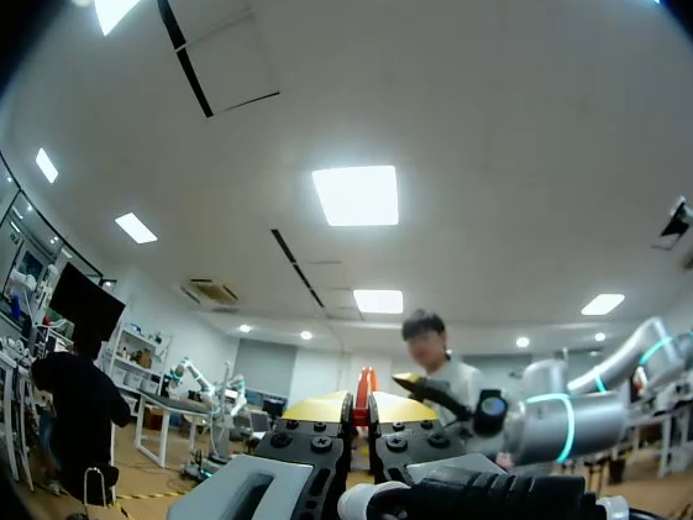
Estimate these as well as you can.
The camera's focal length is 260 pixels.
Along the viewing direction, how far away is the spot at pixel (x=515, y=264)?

about 2.44 meters

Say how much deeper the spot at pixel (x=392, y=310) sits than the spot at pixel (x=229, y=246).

about 0.74 meters

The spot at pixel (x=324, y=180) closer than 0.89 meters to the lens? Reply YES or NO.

NO

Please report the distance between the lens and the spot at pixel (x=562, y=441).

about 0.19 meters

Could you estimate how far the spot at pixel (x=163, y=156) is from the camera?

about 1.76 meters

